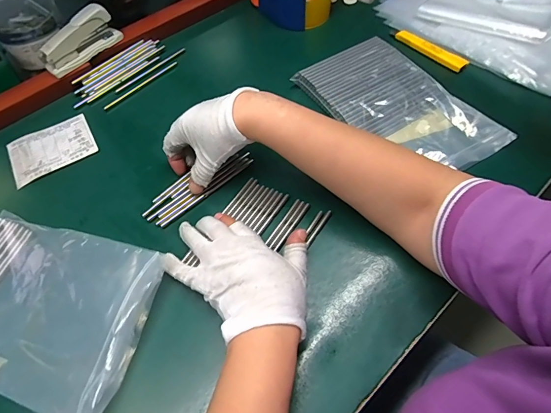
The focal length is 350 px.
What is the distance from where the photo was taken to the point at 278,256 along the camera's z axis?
0.329m

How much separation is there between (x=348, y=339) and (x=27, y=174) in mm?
432

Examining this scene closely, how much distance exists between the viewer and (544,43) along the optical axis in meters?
0.487

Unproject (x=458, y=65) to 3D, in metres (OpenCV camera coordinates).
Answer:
(0.254, -0.197, 0.505)

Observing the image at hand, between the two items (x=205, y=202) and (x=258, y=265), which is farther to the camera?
(x=205, y=202)

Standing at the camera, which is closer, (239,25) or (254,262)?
(254,262)

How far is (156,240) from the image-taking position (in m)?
0.378

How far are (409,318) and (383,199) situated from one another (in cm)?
11.2

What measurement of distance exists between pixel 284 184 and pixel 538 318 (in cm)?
25.4

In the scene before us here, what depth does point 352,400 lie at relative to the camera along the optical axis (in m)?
0.295

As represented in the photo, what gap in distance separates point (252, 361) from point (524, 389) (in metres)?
0.179

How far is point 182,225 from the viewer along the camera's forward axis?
1.242 ft

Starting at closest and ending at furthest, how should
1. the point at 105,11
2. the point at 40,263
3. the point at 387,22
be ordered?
the point at 40,263
the point at 105,11
the point at 387,22

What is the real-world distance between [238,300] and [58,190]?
28.9 cm

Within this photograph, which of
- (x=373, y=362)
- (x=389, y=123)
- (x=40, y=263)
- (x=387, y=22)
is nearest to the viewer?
(x=373, y=362)

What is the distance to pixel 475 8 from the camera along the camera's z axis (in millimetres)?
538

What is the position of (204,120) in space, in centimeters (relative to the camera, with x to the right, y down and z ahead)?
(-7.3, -8.7, 34.9)

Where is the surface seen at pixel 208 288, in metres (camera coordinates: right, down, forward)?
(-0.062, 0.076, 0.319)

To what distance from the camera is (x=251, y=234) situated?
0.346 metres

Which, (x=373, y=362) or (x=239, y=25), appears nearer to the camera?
(x=373, y=362)

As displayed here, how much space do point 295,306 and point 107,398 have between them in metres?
0.172

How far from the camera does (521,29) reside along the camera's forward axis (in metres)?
0.500

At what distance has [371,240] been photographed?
372 mm
